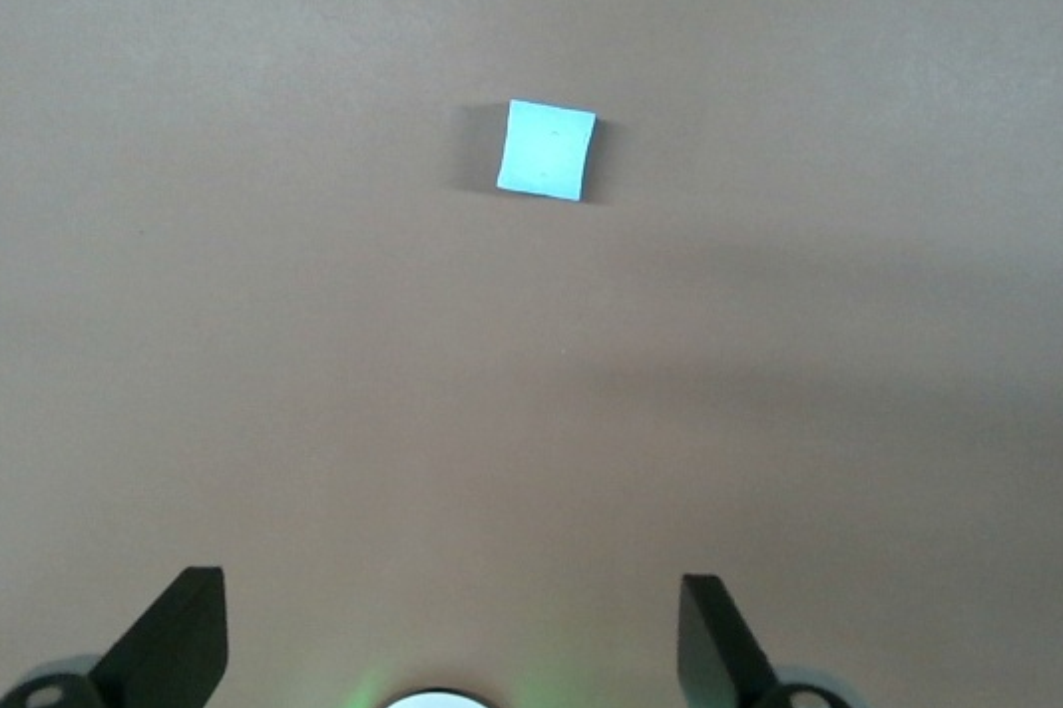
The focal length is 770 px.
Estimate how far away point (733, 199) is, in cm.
60.3
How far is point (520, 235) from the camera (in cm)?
61.5
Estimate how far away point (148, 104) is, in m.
0.597
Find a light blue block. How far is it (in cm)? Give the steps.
Pixel: (546, 140)
Edge pixels: (539, 193), (553, 108)
Apparent size = √((553 - 539)² + (193 - 108)²) = 86 px
True size ≈ 5.9 cm
Distance from the camera = focal length · true size / apparent size = 770 · 5.9 / 86 = 52.8 cm
